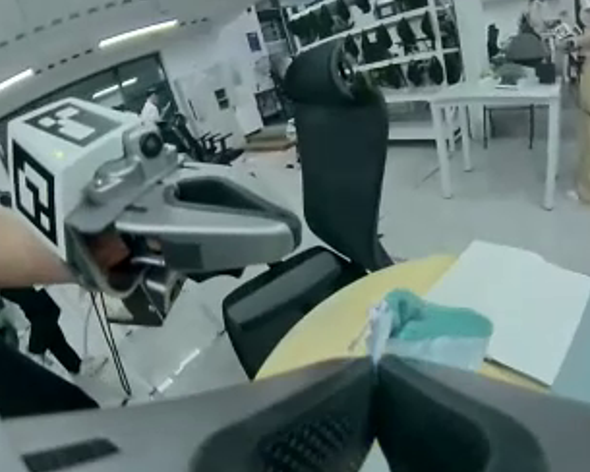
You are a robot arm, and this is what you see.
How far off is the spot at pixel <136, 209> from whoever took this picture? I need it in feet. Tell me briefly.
Approximately 0.6 ft.

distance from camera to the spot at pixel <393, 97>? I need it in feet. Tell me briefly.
Roughly 9.2 ft from the viewpoint.

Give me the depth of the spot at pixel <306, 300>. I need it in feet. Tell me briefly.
Roughly 1.9 ft.

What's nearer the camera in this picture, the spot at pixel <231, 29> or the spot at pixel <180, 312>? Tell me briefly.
Closer: the spot at pixel <180, 312>

